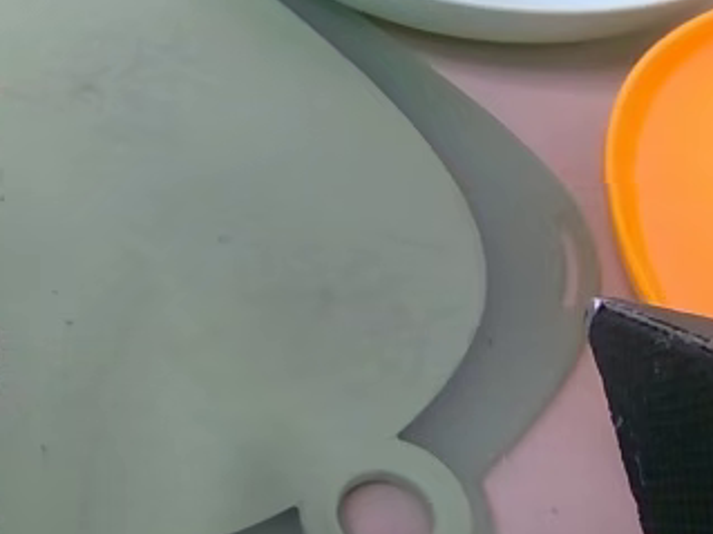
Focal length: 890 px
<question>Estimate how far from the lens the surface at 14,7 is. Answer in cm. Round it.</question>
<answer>26 cm, roughly.</answer>
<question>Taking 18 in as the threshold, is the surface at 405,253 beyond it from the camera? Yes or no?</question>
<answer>no</answer>
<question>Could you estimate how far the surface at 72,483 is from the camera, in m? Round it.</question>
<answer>Roughly 0.17 m from the viewpoint.</answer>
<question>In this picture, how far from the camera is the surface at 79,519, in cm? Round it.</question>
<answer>Its depth is about 16 cm.</answer>
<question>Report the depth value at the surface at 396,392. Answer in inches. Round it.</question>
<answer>Roughly 8 in from the viewpoint.</answer>
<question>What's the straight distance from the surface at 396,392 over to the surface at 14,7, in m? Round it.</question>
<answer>Best guess: 0.17 m.</answer>
